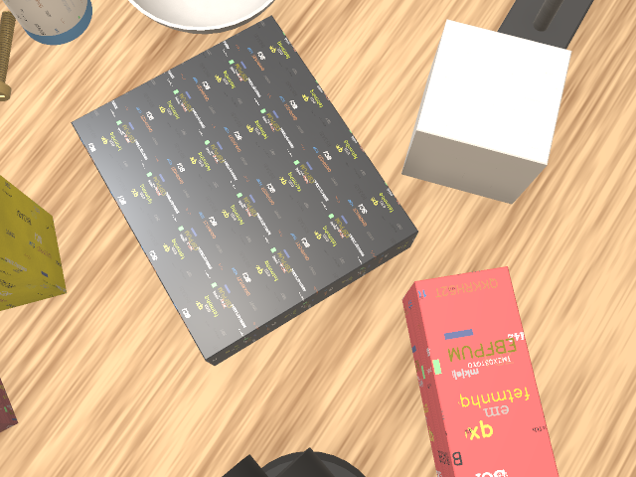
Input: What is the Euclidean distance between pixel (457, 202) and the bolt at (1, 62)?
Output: 40.2 centimeters.
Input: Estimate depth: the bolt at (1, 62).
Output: 57.6 centimeters.
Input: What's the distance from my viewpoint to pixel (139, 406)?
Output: 51.8 centimeters.
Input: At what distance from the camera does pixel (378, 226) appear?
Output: 50.6 centimeters.
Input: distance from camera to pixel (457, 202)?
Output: 56.2 centimeters.
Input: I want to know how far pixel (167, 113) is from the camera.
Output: 52.9 centimeters.
